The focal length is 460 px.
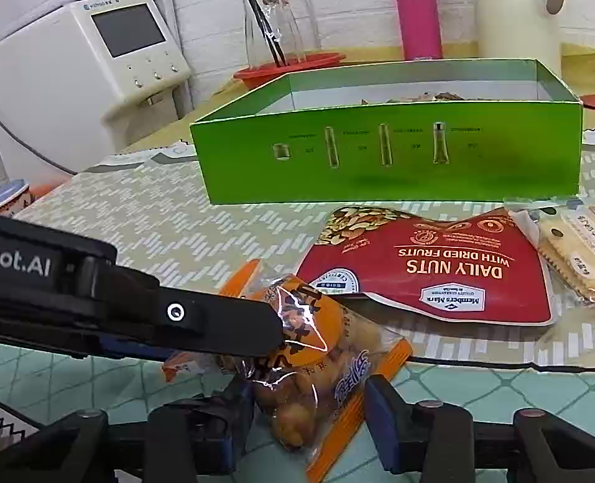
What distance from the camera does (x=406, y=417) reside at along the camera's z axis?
95 mm

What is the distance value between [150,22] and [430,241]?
0.811 m

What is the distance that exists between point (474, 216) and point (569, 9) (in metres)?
0.606

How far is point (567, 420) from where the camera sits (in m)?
0.134

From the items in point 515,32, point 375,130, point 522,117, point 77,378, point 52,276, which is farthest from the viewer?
point 515,32

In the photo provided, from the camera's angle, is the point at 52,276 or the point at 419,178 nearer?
the point at 52,276

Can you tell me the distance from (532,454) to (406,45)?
2.341 ft

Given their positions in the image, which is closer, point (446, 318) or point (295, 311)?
point (295, 311)

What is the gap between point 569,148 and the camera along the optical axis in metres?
0.249

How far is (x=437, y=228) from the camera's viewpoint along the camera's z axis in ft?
0.789

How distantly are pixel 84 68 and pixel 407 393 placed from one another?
777mm

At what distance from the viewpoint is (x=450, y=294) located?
0.659 feet

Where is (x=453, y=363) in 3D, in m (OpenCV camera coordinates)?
(0.062, 0.048, 0.173)

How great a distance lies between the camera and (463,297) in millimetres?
197

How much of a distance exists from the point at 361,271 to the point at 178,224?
17.7cm

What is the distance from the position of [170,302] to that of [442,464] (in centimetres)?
7.7

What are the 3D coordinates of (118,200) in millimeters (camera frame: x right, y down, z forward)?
(-179, -43, 440)

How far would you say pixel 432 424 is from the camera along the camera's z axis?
84mm

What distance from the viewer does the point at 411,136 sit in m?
0.285

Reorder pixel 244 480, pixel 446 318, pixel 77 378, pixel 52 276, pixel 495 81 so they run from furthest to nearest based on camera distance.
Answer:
pixel 495 81, pixel 77 378, pixel 446 318, pixel 244 480, pixel 52 276

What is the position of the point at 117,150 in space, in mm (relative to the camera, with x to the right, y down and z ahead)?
(-331, -171, 803)

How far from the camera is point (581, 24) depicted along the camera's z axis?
596 millimetres

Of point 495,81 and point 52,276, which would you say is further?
point 495,81
